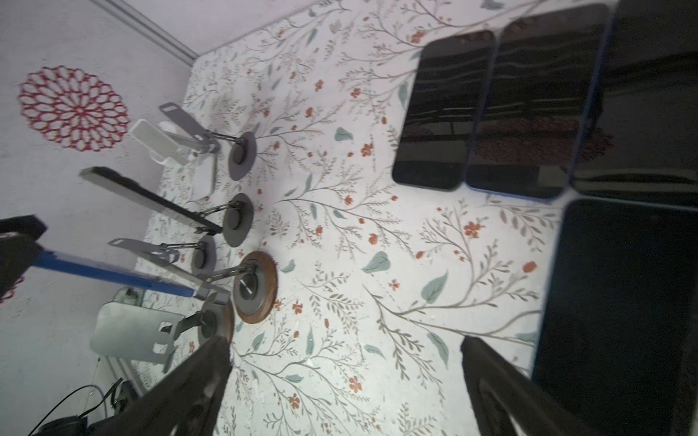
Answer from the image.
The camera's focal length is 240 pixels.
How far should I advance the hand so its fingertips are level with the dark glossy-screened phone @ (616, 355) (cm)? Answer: 3.8 cm.
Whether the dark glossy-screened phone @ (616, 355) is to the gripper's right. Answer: Yep.
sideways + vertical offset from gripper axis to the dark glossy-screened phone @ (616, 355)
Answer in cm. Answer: Right 16.9 cm, then down 5.4 cm.
